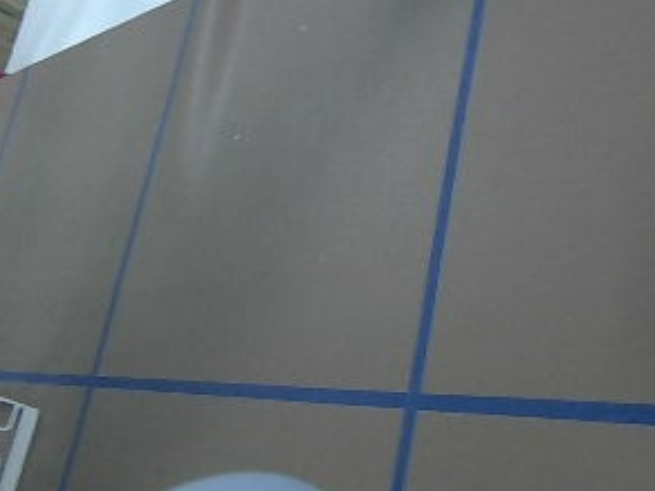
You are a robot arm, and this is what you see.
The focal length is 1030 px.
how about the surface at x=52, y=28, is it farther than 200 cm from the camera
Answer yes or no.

no

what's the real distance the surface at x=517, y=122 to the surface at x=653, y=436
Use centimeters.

About 21.7 cm, straight-line.

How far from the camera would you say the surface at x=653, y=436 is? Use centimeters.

48.4 cm or so.

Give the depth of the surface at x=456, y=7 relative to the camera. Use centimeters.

Roughly 70.3 cm.

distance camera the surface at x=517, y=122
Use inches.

Looks like 24.5 in.

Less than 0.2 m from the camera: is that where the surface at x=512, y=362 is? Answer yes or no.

no

